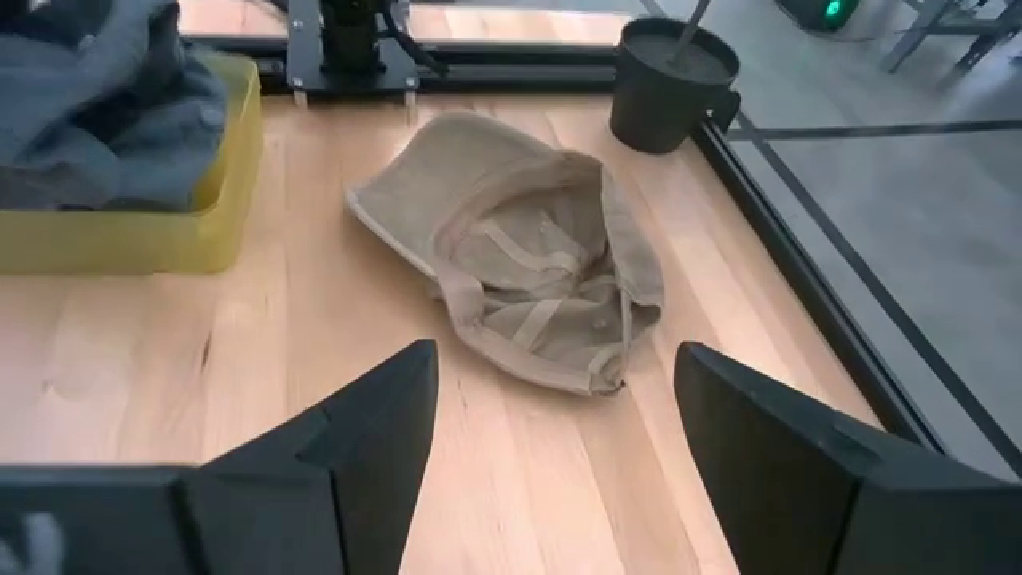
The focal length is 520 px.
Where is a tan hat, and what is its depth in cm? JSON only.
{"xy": [499, 208], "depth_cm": 45.4}
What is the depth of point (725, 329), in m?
0.44
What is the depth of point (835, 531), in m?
0.06
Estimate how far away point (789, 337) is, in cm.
44.2
